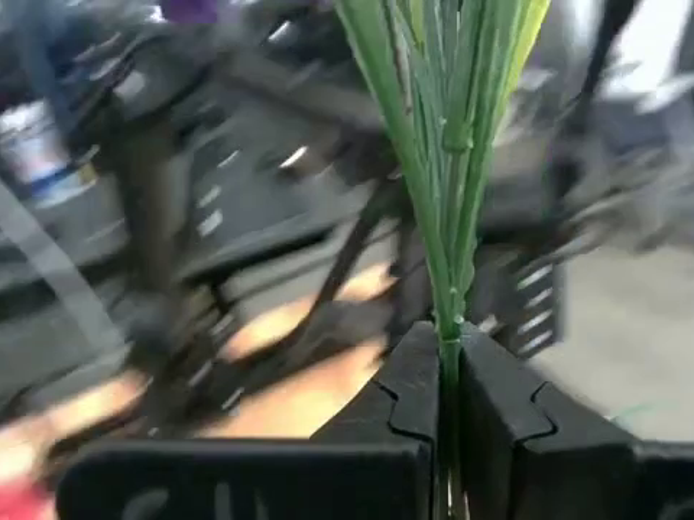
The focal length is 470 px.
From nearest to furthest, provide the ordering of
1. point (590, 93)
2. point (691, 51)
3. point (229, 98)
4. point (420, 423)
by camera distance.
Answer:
point (420, 423) → point (229, 98) → point (590, 93) → point (691, 51)

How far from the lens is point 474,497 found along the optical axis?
7.6cm

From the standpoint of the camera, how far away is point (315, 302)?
24.61 inches

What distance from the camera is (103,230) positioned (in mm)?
866

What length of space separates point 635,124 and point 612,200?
443 mm

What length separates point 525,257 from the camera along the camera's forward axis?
72.9cm

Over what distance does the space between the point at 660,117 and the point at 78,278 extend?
226.1 centimetres

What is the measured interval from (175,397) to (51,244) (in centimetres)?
48.2

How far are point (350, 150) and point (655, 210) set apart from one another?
7.611 ft

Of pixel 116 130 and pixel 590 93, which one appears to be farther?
pixel 590 93

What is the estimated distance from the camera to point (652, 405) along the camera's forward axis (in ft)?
4.505

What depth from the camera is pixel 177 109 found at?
398mm

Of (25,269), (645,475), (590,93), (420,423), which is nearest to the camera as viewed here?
(645,475)

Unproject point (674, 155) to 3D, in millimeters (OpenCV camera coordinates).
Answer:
(1470, -472, 1981)

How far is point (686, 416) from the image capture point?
1.309 m

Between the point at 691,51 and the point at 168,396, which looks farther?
the point at 691,51

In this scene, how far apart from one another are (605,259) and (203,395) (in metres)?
2.050

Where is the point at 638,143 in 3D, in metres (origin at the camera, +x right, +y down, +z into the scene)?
(1.313, -0.526, 2.005)

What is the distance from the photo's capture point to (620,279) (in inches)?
76.35

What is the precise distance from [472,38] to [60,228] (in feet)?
3.247

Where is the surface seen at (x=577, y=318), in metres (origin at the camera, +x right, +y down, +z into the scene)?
(0.920, 0.233, 1.792)

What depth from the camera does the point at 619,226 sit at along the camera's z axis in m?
2.313

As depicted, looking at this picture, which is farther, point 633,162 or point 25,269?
point 633,162
